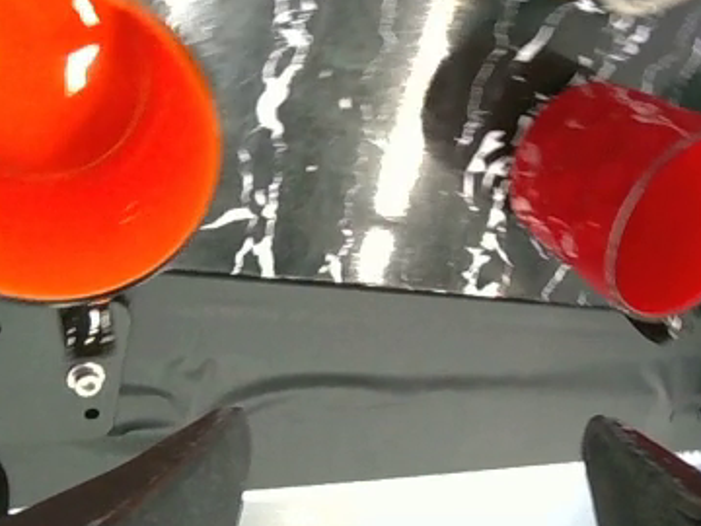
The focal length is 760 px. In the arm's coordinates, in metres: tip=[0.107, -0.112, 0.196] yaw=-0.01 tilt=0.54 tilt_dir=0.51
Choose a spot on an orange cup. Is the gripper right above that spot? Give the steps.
Orange cup: pixel (36, 110)
Spot straight below the gripper: (188, 127)
Offset right in the picture ~ -0.050 m
Offset up in the picture ~ 0.014 m
Picture right, in the arm's axes = (cos(yaw), sin(yaw)) = (cos(-0.01), sin(-0.01)) = (1.000, -0.010)
Picture up, in the arm's axes = (-sin(yaw), cos(yaw)) = (0.010, 1.000)
Move = offset right * picture right + offset up * picture up = -0.050 * (1.000, -0.010) + 0.014 * (0.010, 1.000) = (-0.050, 0.015) m
New position = tip + move = (0.107, -0.112) + (-0.050, 0.015) = (0.057, -0.097) m
Length of the move = sqrt((-0.050)**2 + 0.015**2) = 0.052 m
Lined up (within 0.02 m)? 0.052 >= 0.02, so no
